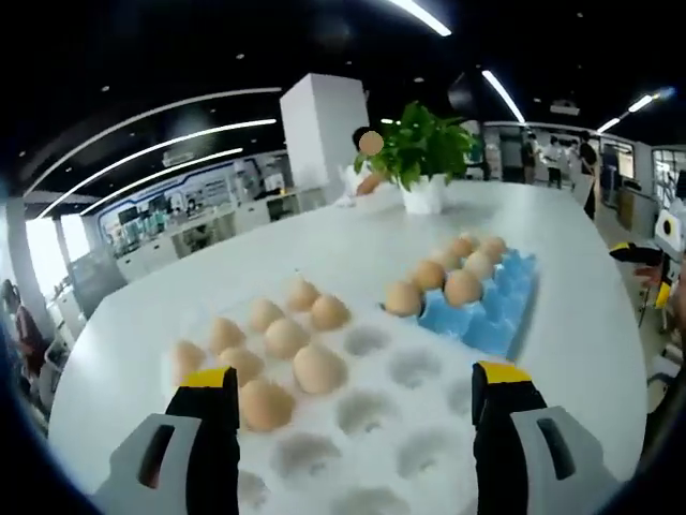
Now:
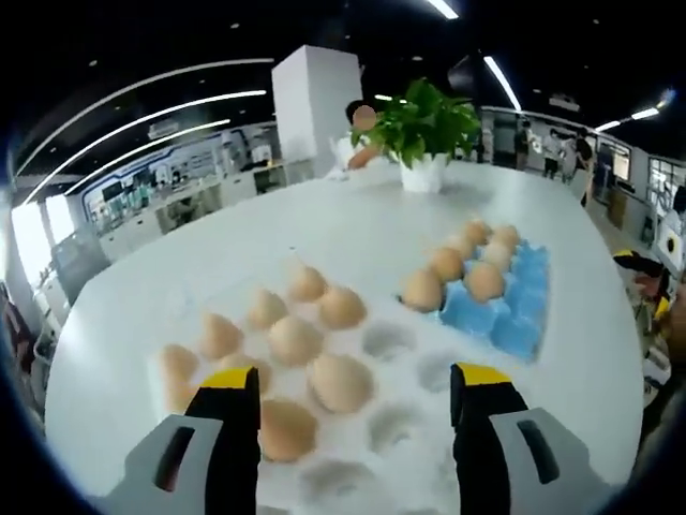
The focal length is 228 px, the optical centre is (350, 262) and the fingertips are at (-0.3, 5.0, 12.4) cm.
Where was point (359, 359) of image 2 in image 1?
[338, 354]
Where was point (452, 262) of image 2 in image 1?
[434, 273]
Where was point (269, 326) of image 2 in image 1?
[266, 328]
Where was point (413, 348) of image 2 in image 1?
[389, 346]
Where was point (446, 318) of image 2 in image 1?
[424, 322]
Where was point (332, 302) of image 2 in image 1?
[320, 308]
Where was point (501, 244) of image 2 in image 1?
[482, 253]
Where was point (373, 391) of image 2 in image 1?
[346, 378]
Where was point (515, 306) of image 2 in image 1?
[496, 309]
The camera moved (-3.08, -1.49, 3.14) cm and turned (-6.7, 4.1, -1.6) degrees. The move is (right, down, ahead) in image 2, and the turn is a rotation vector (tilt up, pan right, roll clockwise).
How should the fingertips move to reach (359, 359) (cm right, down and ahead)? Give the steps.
In image 1: (338, 354)
Lens distortion: small
Corrected for the turn = (338, 354) rotated by (6.7, -4.1, 1.6) degrees = (320, 324)
Parallax in x = 320 − 359 = -39 px
Pixels from centre = 320 − 350 = -30 px
Depth = (focal length × move right − pixels from centre × move ahead) / parallax = (228 × (-3.08) − (-30) × 3.14) / (-39) = (-702.24 − (-94.2)) / (-39) = -608.04 / (-39) = 15.6 cm
Right of the camera ≈ 0.7 cm
Down from the camera ≈ 7.1 cm
Offset = (right, down, depth) − fingertips = (0.7, 7.1, 15.6) − (-0.3, 5.0, 12.4) = (1.0, 2.1, 3.2) cm
Between the fingers? no
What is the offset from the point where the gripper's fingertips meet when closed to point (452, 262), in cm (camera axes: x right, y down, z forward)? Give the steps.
In image 1: (434, 273)
Lens distortion: too large to triangulate
Depth by eye ≈ 22.6 cm
Right of the camera ≈ 11.0 cm
Down from the camera ≈ 0.0 cm
Offset = (right, down, depth) − fingertips = (11.0, 0.0, 22.6) − (-0.3, 5.0, 12.4) = (11.3, -5.0, 10.2) cm
Between the fingers? no
